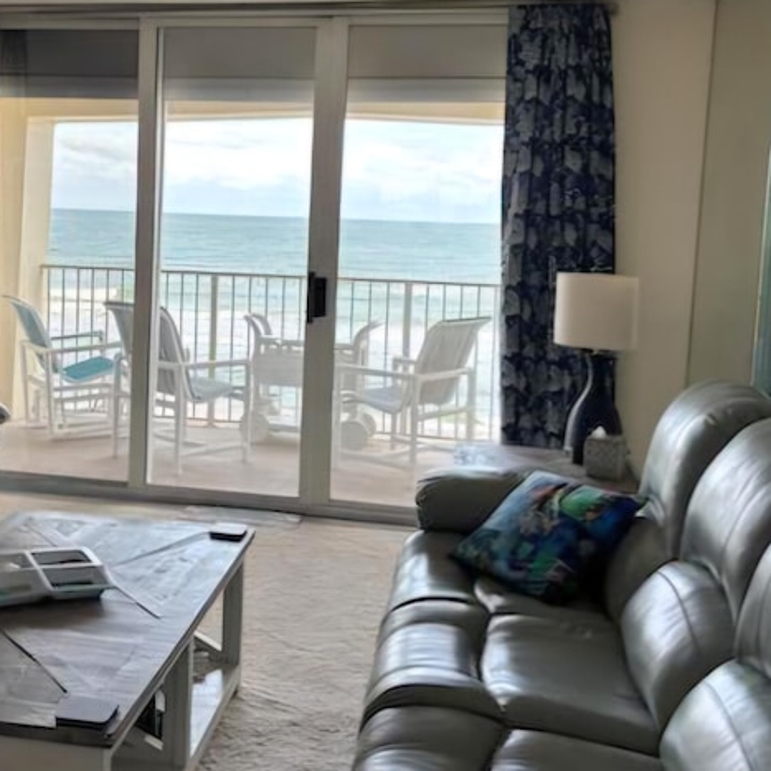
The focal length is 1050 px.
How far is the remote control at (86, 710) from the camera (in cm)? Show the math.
Edges: (55, 709), (117, 715)
Physical size across the view ≈ 11.2 cm
Apparent size = √((117 - 55)² + (715 - 709)²) = 62 px
Depth = focal length · physical size / apparent size = 1050 · 11.2 / 62 = 189.7 cm
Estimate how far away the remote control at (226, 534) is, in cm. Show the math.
Edges: (208, 534), (248, 535)
Physical size across the view ≈ 11.4 cm
Apparent size = √((248 - 208)² + (535 - 534)²) = 40 px
Depth = focal length · physical size / apparent size = 1050 · 11.4 / 40 = 299.2 cm
